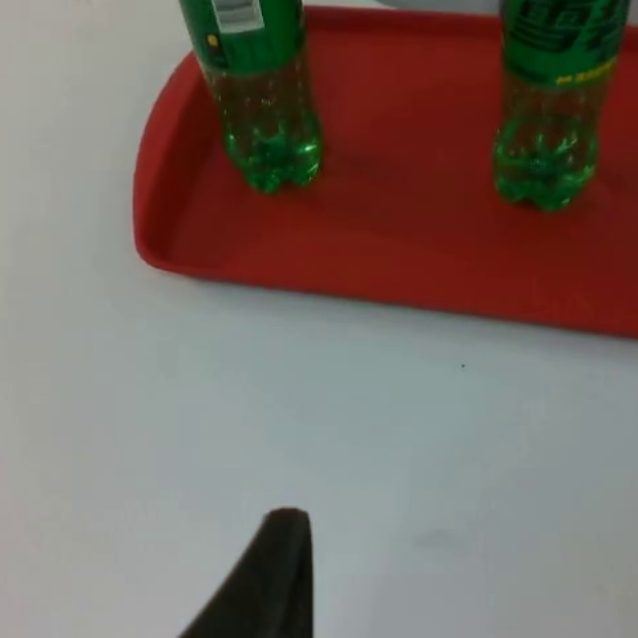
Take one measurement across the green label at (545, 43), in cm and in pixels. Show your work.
Physical span ≈ 5.7 cm
Opposite edges: (503, 43), (620, 43)
Span in the image = 620 - 503 = 117 px
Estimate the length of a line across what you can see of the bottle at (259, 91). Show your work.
Physical span ≈ 5.6 cm
Opposite edges: (212, 98), (308, 84)
Span in the image = √((308 - 212)² + (98 - 84)²) = 97 px
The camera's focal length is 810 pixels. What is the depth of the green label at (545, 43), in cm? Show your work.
Distance = focal length × physical span / span in the image = 810 × 5.7 / 117 = 39.5 cm
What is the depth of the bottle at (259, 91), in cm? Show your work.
Distance = focal length × physical span / span in the image = 810 × 5.6 / 97 = 46.8 cm
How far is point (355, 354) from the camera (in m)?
0.458
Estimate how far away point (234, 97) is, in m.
0.466
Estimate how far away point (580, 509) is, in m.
0.396
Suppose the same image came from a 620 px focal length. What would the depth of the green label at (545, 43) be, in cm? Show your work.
Distance = focal length × physical span / span in the image = 620 × 5.7 / 117 = 30.2 cm
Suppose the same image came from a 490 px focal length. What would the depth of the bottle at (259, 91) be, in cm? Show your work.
Distance = focal length × physical span / span in the image = 490 × 5.6 / 97 = 28.3 cm
